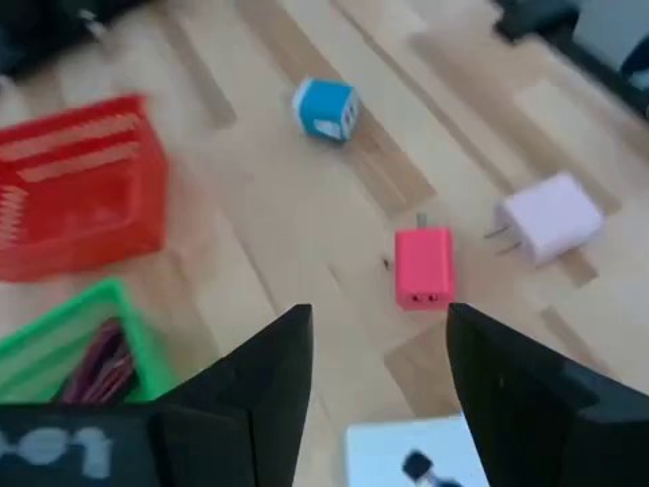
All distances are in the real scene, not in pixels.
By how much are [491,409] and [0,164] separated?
0.41 meters

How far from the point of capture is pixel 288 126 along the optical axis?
352 millimetres

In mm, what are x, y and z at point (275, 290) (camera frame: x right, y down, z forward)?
(-32, 31, 290)

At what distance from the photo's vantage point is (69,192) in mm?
372

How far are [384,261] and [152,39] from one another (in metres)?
0.34

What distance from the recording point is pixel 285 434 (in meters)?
0.08

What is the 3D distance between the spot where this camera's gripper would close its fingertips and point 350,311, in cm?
16.4

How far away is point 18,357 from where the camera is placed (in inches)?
10.20

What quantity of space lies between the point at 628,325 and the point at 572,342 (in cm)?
3.2

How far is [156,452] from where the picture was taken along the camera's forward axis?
0.04 meters

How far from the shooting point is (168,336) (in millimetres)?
292

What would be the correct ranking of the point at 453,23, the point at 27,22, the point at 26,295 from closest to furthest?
1. the point at 26,295
2. the point at 453,23
3. the point at 27,22

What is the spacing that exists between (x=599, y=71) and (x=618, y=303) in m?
0.18

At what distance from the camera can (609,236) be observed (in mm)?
255

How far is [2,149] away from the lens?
1.148 ft

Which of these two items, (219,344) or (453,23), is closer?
(219,344)

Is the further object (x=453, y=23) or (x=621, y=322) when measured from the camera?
(x=453, y=23)

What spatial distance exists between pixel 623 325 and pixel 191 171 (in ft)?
1.03

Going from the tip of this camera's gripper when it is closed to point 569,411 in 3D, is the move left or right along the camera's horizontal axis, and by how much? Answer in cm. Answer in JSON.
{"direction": "right", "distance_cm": 1.8}

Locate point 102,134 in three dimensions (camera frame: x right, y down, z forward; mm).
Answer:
(-173, -85, 347)

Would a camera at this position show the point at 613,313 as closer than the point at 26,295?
Yes

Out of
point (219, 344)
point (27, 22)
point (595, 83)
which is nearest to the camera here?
point (219, 344)

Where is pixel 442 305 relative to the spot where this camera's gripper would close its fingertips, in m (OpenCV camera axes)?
(0.055, 0.016, 0.148)

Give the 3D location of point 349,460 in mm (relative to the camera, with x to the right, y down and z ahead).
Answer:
(13, 112, 222)

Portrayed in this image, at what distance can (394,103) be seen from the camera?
33.9 centimetres

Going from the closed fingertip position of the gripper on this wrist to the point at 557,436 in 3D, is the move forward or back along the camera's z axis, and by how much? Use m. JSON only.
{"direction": "back", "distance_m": 0.049}

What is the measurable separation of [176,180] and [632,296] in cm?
32.3
